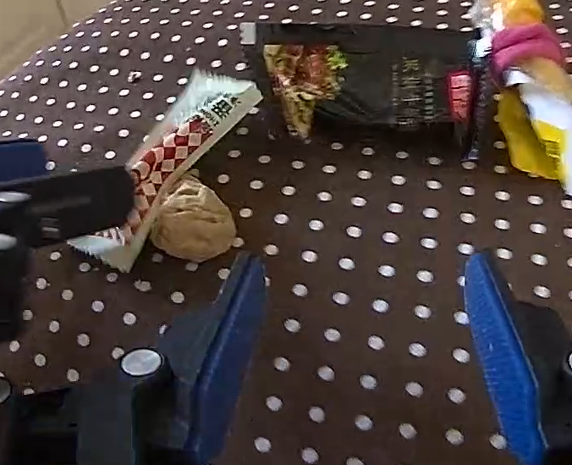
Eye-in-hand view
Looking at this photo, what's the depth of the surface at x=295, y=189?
~6.9 in
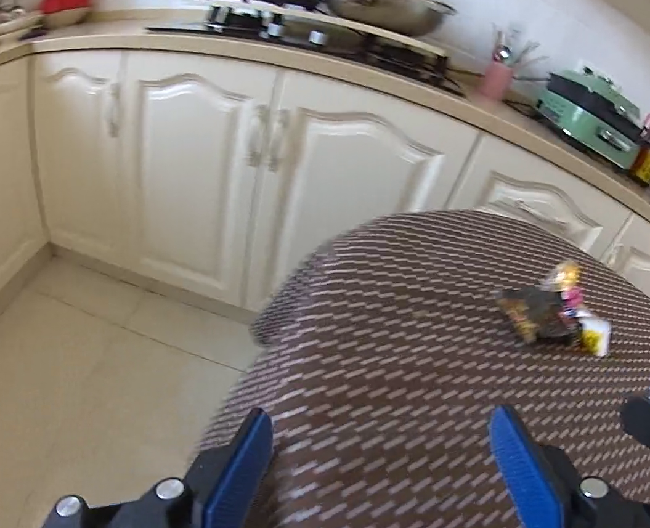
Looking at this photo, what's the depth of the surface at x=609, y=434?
~8.0 in
